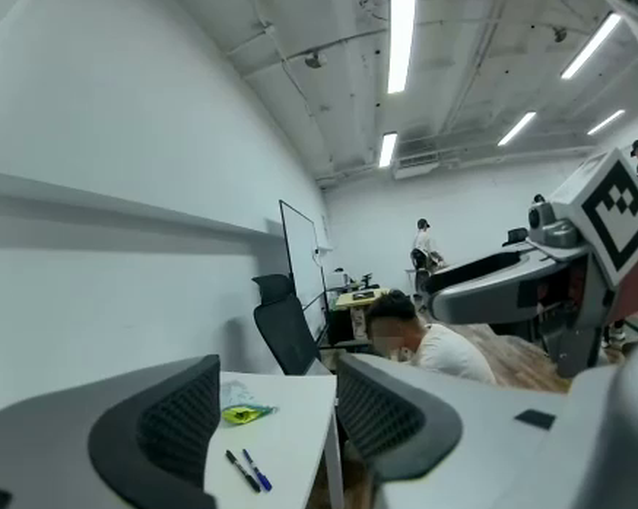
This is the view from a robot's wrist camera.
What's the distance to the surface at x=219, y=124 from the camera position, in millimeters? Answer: About 1183 millimeters.
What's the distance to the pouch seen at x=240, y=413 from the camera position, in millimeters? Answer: About 516 millimeters.
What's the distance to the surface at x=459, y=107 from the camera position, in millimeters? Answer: About 3079 millimeters.
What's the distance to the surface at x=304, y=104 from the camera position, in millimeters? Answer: About 2361 millimeters.
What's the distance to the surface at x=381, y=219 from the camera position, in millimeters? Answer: About 4974 millimeters.
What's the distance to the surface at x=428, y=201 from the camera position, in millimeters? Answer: About 4843 millimeters.
